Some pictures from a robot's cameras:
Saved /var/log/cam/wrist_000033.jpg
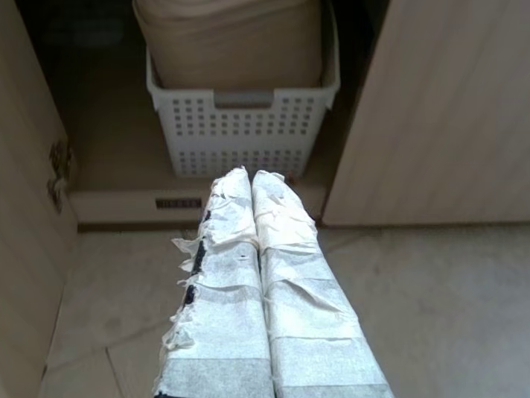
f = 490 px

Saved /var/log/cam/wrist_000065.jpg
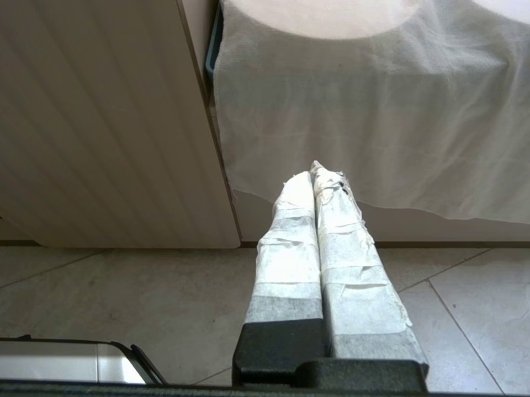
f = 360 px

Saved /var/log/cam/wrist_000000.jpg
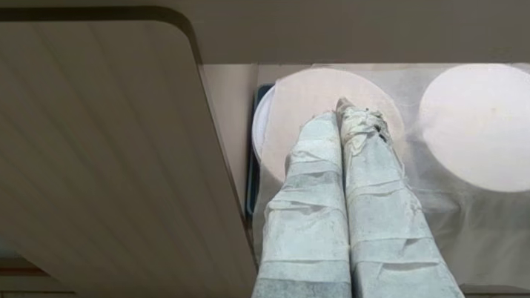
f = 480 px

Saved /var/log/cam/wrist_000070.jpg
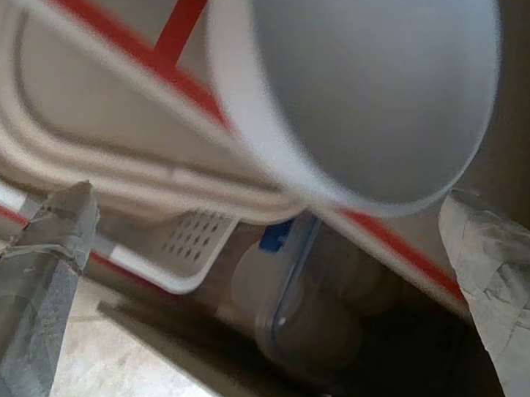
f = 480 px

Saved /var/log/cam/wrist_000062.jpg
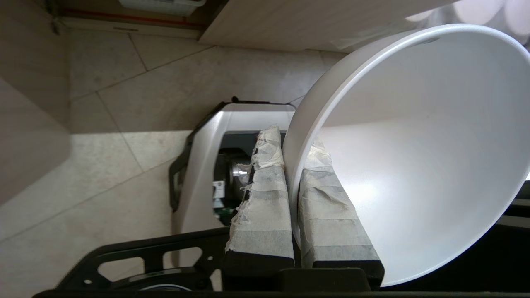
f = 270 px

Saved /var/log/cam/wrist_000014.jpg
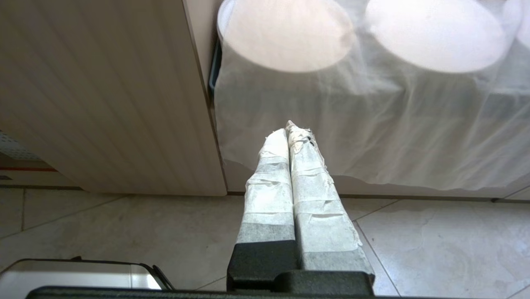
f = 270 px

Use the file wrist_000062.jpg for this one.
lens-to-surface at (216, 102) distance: 42.8 inches
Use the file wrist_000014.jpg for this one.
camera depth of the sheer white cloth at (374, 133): 19.7 inches
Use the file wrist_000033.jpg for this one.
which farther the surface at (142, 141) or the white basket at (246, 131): the surface at (142, 141)
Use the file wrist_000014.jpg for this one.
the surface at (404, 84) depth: 17.2 inches
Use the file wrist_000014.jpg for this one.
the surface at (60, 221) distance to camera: 30.0 inches
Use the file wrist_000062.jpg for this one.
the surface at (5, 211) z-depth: 34.7 inches
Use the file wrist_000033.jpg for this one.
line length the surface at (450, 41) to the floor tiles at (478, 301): 17.8 inches
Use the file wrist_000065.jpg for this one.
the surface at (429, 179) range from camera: 19.5 inches
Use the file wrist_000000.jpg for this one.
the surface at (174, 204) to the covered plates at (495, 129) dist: 19.9 inches
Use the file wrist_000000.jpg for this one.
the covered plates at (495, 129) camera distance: 28.6 inches
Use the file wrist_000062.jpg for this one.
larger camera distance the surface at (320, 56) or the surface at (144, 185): the surface at (320, 56)
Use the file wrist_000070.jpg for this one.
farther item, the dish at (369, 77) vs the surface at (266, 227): the surface at (266, 227)
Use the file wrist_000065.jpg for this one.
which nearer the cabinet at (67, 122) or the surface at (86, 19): the surface at (86, 19)
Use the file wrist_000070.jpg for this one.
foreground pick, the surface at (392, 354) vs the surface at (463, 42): the surface at (463, 42)
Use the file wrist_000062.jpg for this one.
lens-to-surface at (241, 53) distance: 42.8 inches
